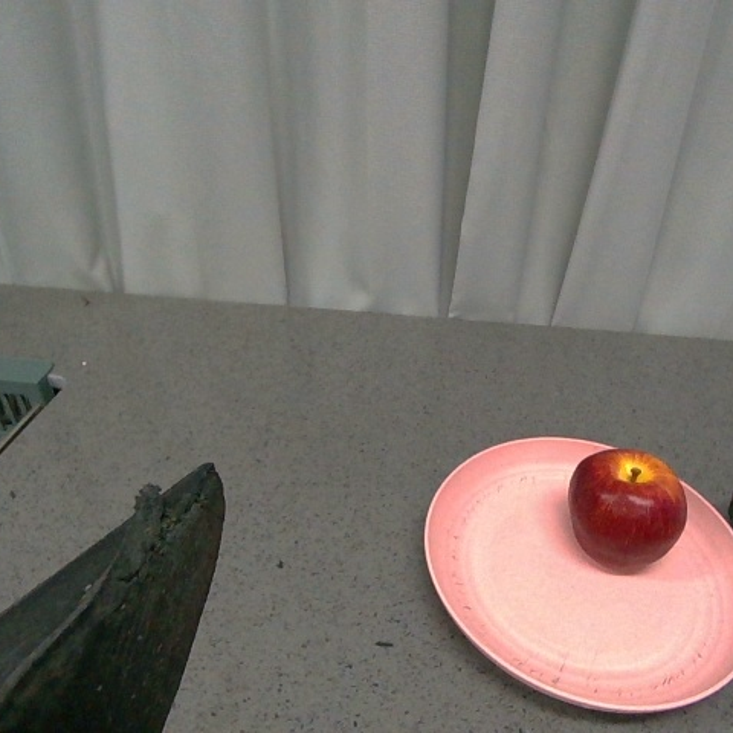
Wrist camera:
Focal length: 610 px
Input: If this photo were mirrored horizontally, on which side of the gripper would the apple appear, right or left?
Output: left
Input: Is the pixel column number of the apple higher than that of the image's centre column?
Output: yes
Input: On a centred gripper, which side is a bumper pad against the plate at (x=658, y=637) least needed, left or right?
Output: left
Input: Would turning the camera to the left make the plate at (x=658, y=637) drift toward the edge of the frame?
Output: yes
